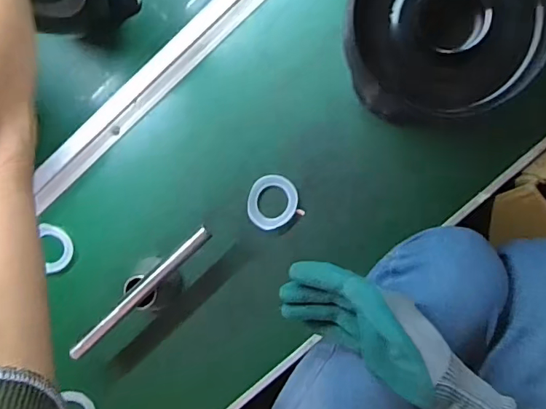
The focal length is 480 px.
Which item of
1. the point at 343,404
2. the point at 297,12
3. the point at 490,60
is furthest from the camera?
the point at 297,12

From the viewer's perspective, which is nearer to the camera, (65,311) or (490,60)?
(490,60)

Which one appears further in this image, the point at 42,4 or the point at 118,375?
the point at 118,375

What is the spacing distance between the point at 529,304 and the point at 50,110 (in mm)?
558

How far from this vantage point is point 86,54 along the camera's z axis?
57.9cm

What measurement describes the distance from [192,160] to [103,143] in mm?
109

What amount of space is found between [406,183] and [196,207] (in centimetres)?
24.8

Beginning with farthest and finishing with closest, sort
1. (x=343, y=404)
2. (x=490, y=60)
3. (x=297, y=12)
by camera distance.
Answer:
(x=297, y=12) > (x=343, y=404) > (x=490, y=60)

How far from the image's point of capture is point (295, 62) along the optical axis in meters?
0.543

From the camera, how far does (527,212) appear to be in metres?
0.506

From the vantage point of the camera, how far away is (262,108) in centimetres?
55.5

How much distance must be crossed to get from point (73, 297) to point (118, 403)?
143 mm

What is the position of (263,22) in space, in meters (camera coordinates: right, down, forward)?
(-0.011, -0.206, 0.548)

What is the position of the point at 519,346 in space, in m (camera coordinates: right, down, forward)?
(0.223, 0.129, 0.439)

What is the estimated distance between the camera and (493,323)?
0.435 metres

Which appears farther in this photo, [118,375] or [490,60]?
[118,375]

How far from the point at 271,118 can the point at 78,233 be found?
10.56 inches

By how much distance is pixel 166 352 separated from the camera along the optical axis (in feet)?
1.941

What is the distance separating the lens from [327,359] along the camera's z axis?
1.654ft

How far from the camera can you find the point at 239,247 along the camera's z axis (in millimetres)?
565

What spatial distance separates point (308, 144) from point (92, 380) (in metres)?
0.384

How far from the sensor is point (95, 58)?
58.6 centimetres

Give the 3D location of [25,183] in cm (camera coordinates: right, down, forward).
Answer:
(-14.2, -1.2, 27.8)
